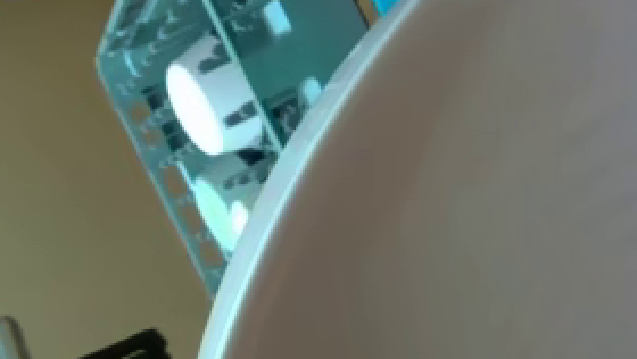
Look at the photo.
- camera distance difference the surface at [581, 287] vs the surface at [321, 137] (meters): 0.043
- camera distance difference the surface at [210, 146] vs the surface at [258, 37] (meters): 0.174
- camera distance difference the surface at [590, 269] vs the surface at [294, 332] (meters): 0.033
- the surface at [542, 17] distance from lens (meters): 0.119
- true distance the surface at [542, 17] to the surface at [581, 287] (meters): 0.048
